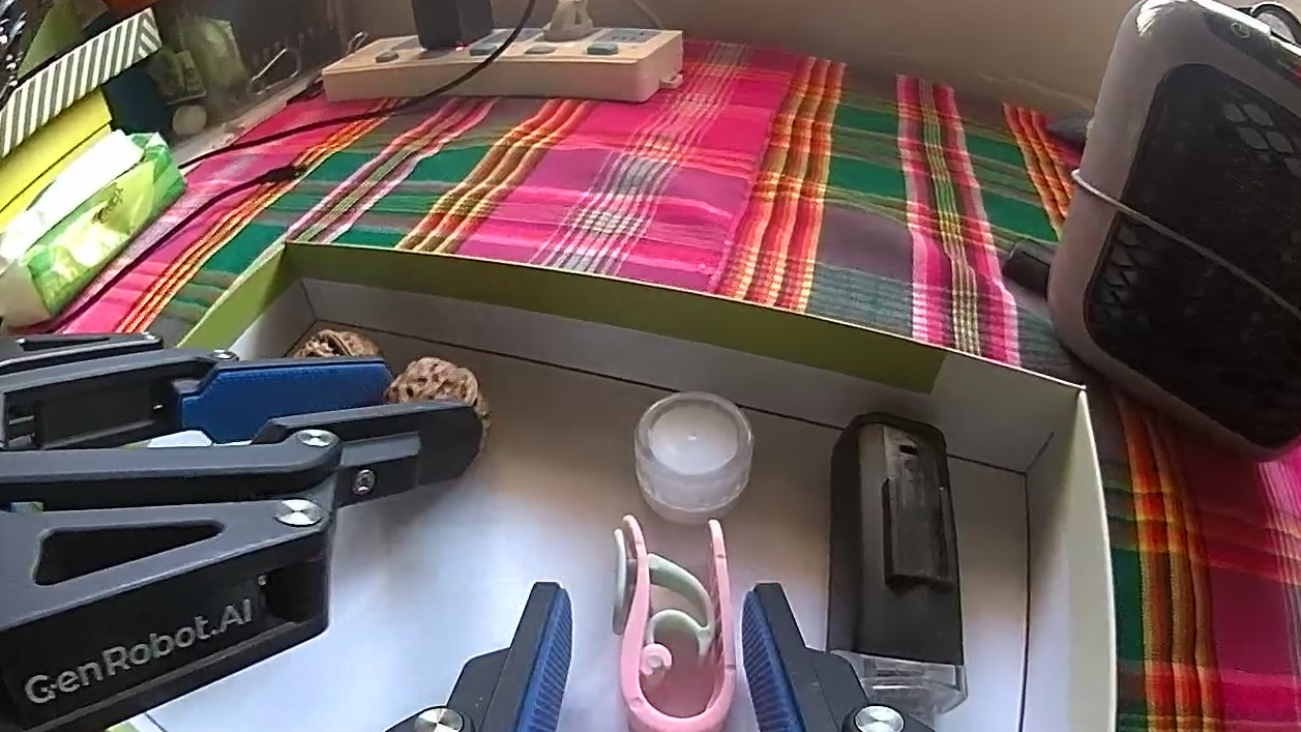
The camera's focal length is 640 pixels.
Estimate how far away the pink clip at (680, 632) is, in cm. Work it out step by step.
Actual size ≈ 2.1 cm
Edge pixels: (620, 637), (732, 629)
Size in pixels = √((732 - 620)² + (637 - 629)²) = 112 px
Distance from the camera = focal length · actual size / size in pixels = 640 · 2.1 / 112 = 12.0 cm
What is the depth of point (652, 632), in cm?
11.8
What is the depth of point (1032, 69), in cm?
33.9
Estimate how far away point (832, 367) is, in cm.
15.0
